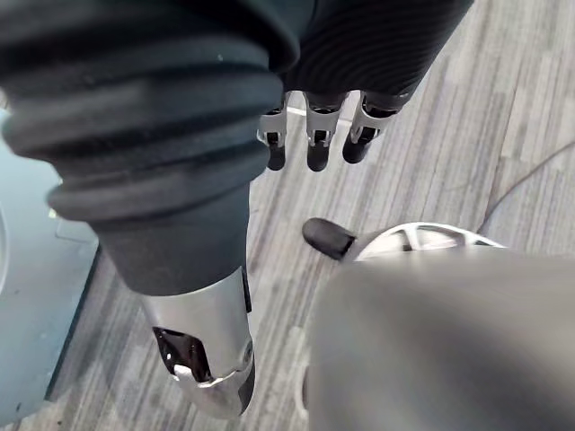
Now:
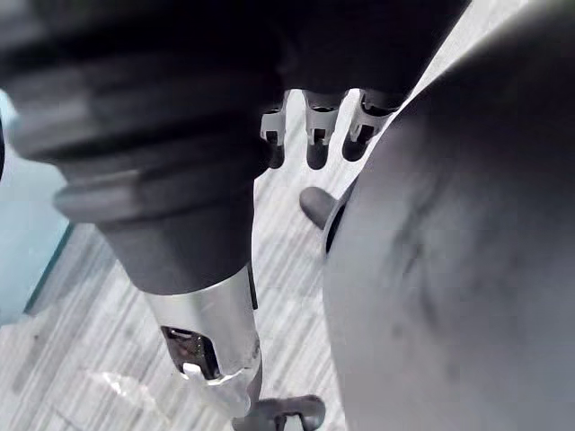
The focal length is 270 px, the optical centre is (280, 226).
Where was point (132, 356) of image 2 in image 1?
[161, 424]
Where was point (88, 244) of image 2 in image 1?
[101, 315]
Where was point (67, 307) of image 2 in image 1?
[88, 385]
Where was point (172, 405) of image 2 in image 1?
out of view
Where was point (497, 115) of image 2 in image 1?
moved
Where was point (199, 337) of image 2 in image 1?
on the gripper
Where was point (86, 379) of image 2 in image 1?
out of view
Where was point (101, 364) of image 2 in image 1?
out of view
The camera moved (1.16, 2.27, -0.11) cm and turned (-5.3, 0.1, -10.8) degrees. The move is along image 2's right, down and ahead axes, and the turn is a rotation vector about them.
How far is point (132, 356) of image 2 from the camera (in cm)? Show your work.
In image 1: (161, 424)
Lens distortion: small
Corrected for the turn = (161, 424) rotated by (5.3, -0.1, 10.8) degrees = (136, 364)
Disparity in y = 364 - 356 = 8 px, too small to triangulate
Estimated depth ~ 58.2 cm
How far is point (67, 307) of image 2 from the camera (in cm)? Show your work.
In image 1: (88, 385)
Lens distortion: small
Corrected for the turn = (88, 385) rotated by (5.3, -0.1, 10.8) degrees = (72, 317)
Disparity in y = 317 - 307 = 10 px
Pixels from centre = 317 - 226 = 91 px
Depth = (focal length * move down - pixels from centre * move ahead) / disparity = (270 * 2.27 - 91 * (-0.11)) / 10 = (612.9 - (-10.01)) / 10 = 622.91 / 10 = 62.3 cm
